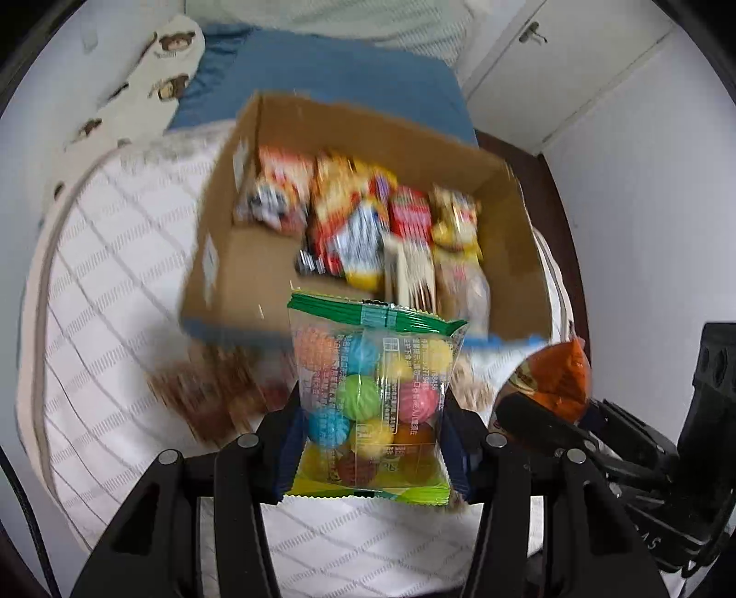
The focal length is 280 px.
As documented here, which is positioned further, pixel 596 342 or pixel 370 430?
pixel 596 342

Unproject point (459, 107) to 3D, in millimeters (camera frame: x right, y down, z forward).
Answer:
(393, -901, 948)

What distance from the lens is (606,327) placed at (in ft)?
4.658

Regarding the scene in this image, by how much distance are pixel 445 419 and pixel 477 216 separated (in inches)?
13.85

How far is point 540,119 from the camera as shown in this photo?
1.457m

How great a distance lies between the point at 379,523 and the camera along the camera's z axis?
274 mm

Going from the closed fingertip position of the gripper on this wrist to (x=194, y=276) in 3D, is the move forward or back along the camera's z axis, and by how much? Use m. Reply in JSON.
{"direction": "forward", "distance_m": 0.043}

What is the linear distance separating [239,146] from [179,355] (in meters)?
0.216

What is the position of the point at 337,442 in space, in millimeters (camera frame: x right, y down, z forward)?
(-11, 45, 91)

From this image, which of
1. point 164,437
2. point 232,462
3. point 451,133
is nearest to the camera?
point 232,462

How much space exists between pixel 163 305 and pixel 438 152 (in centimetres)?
35.8

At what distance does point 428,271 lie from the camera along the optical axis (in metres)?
0.309

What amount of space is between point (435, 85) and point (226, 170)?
126.6 centimetres

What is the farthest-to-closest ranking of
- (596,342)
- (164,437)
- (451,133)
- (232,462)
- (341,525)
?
(596,342) > (451,133) > (341,525) > (164,437) > (232,462)

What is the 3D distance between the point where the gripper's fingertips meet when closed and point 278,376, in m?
0.162

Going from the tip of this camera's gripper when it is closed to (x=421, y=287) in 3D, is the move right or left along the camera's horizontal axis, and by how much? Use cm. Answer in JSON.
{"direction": "right", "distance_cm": 5.5}

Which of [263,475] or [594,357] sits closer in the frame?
[263,475]

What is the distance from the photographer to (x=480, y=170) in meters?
0.329

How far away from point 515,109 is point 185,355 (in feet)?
7.512

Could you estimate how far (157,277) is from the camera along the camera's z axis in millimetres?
224

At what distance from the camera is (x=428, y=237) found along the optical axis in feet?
1.151

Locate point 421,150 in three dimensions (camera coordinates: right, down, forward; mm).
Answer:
(64, -202, 304)

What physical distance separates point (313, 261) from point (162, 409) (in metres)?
0.220

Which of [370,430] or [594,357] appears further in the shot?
[594,357]

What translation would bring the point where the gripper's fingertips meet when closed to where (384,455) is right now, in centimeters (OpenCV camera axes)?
(0.6, 1.6, -3.9)

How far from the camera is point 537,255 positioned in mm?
282

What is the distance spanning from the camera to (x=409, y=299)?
0.282 m
